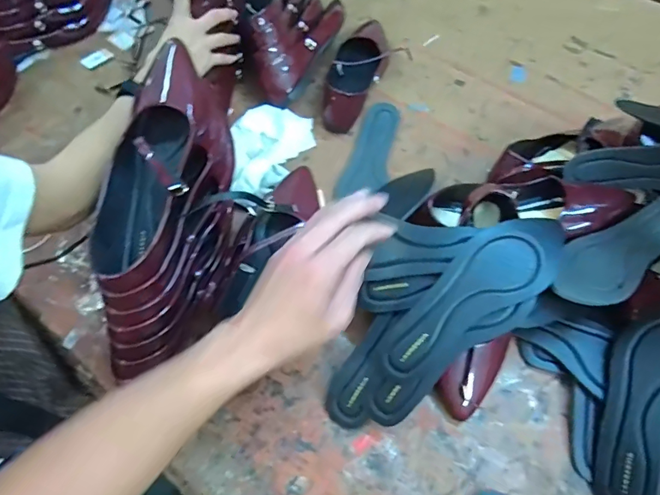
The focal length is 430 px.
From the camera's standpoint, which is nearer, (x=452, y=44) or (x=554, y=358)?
(x=554, y=358)

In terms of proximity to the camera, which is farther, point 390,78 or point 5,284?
point 390,78

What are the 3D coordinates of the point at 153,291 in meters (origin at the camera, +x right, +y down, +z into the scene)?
(-0.168, 0.042, 0.410)

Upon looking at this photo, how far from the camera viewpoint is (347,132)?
69.7 centimetres

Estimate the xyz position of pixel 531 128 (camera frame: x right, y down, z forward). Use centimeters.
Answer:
(33.4, -19.8, 71.7)

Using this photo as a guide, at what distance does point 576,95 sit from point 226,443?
0.778 m

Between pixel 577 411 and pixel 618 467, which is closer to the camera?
pixel 618 467

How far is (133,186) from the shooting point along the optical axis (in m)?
0.444

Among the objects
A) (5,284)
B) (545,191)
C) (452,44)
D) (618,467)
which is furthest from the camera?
(452,44)

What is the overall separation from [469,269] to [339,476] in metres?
0.259

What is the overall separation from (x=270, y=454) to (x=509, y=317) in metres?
0.295

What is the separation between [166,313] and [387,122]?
1.447 ft

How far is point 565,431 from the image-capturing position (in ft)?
1.563

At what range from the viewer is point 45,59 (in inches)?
31.55

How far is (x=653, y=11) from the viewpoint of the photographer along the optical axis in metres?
0.841

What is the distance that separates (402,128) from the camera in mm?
698

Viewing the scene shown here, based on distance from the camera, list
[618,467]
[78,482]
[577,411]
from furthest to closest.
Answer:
[577,411] → [618,467] → [78,482]

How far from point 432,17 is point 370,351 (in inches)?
28.38

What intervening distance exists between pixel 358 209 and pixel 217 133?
20.6 cm

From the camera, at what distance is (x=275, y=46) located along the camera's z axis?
2.220ft

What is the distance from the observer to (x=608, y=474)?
43.9 cm

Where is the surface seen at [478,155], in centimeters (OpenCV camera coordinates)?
(23.1, -14.4, 67.6)

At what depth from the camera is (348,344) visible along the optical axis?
51.2 cm
